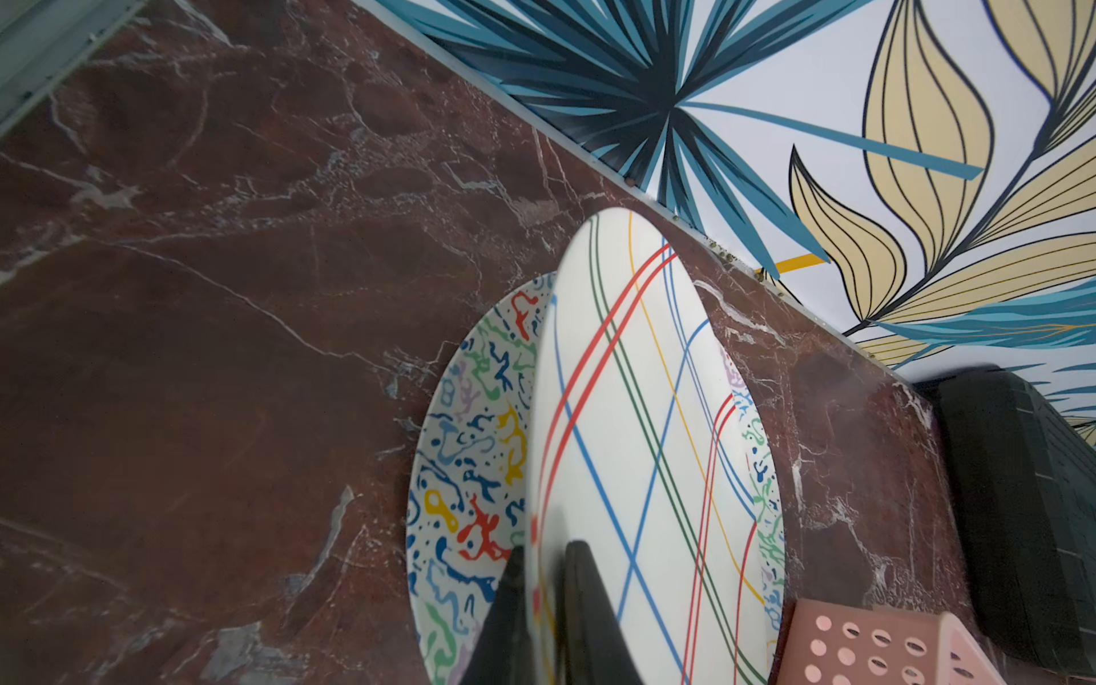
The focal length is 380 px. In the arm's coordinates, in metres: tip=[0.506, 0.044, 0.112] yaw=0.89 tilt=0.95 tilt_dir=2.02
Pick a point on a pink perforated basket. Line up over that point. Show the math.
Pink perforated basket: at (850, 645)
Spot straight below the gripper: (454, 533)
Error right in the picture ≈ 0.237 m
Error up in the picture ≈ -0.067 m
Picture right, in the arm's axes = (cos(yaw), sin(yaw)) = (cos(0.89), sin(0.89)) = (0.629, 0.777)
Picture up, in the arm's axes = (-sin(yaw), cos(yaw)) = (-0.777, 0.629)
Move = error right * picture right + error up * picture up = 0.237 * (0.629, 0.777) + (-0.067) * (-0.777, 0.629) = (0.201, 0.142) m
Target = tip + move = (0.506, 0.044) + (0.201, 0.142) = (0.707, 0.186) m
Distance to move = sqrt(0.201^2 + 0.142^2) = 0.246 m
Lined up before moving (within 0.02 m)? 0.246 >= 0.02, so no
